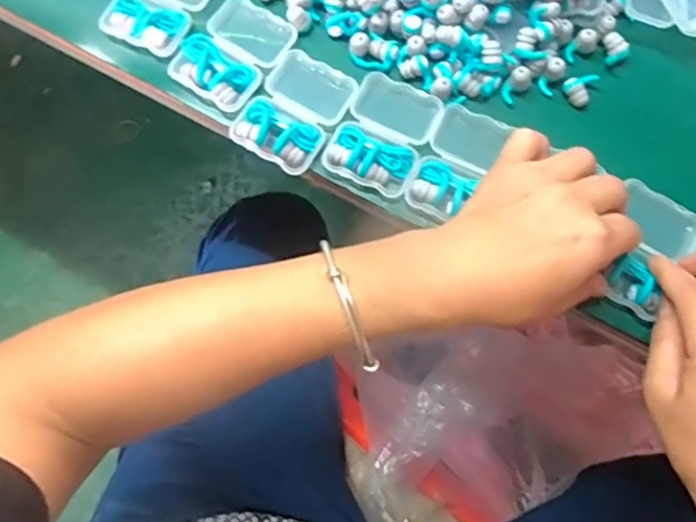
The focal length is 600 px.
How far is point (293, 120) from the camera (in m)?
0.38
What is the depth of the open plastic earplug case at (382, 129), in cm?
38.5
